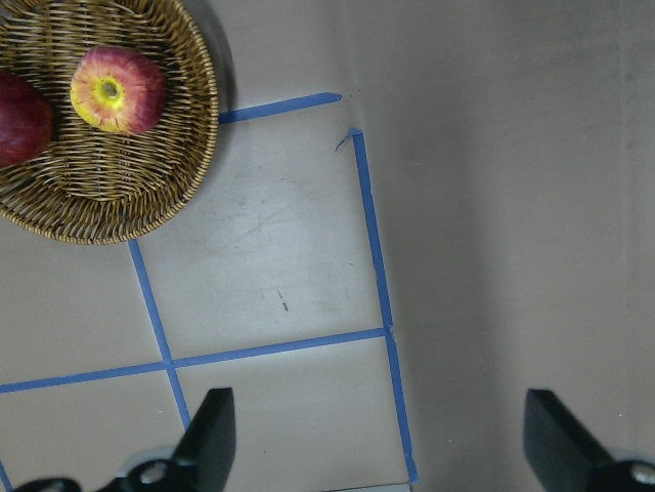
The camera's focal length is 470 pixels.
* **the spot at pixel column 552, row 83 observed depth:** 42 centimeters
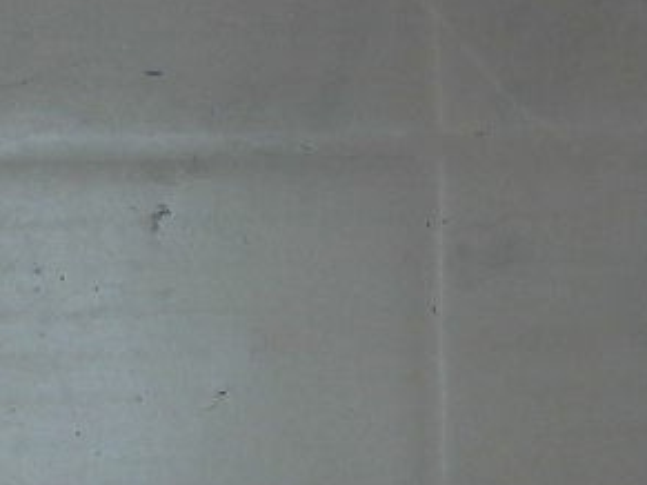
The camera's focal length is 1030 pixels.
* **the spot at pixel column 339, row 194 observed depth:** 44 centimeters
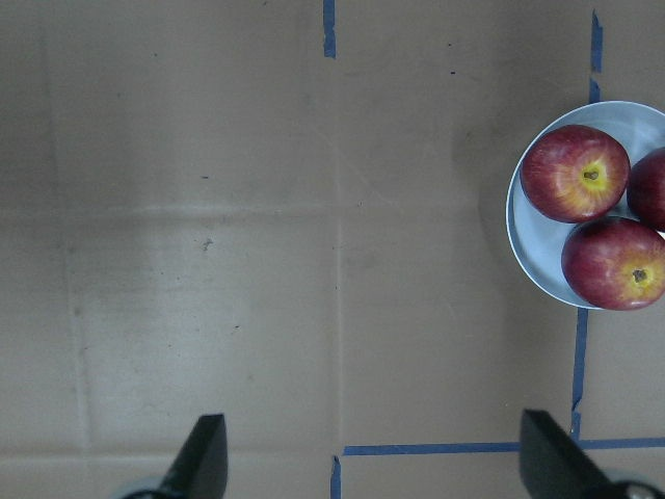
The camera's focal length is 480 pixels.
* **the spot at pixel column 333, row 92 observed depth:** 42 centimeters
